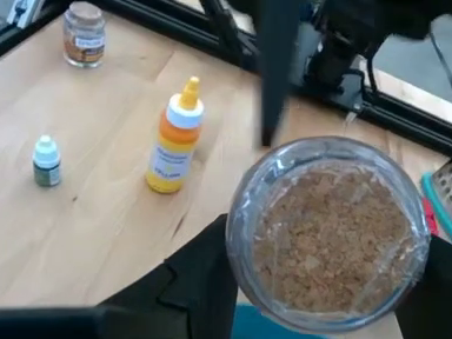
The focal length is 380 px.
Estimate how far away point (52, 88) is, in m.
0.388
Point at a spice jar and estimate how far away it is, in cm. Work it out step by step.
Position in the image: (82, 17)
Edge pixels: (84, 2), (84, 66)
Size in the image = 66 - 2 = 64 px
Physical size ≈ 6.6 cm
Distance from the camera = focal length * physical size / size in the image = 380 * 6.6 / 64 = 39.2 cm
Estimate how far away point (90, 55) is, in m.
0.417
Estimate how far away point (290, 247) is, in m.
0.074
